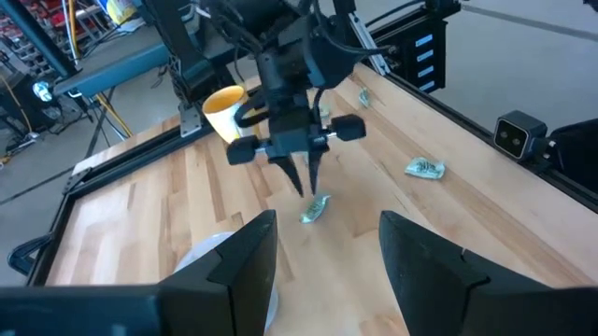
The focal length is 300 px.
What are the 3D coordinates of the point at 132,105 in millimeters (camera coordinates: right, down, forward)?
(-1787, -688, 3169)

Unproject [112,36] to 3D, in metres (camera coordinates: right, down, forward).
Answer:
(-0.701, -0.498, 1.109)

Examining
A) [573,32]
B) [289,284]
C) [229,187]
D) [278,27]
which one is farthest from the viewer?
[573,32]

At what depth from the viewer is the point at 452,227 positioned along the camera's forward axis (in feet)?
1.151

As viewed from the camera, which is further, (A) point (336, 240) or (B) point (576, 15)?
(B) point (576, 15)

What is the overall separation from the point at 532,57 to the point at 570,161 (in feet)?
6.266

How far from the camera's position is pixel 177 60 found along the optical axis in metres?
0.564

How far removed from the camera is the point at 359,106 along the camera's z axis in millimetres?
579

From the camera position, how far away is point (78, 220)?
60.7 cm

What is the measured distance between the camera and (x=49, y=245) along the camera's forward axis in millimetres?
554

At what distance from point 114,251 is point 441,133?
0.568 metres

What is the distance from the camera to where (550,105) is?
149.6cm

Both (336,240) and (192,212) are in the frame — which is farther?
(192,212)

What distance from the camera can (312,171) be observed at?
0.424m

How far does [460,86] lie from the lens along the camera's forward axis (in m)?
1.815

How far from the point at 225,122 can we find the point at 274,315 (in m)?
0.331

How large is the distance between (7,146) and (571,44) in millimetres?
5190
